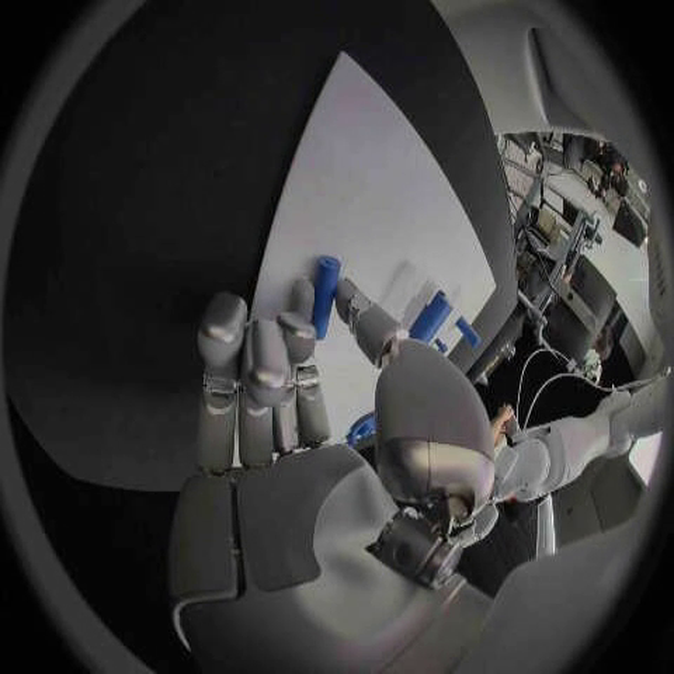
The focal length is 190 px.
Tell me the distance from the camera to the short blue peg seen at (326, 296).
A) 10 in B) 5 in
B

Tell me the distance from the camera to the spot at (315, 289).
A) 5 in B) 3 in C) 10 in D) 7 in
A

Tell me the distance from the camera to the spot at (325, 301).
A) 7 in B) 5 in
B

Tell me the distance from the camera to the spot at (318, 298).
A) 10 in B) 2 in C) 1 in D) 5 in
D

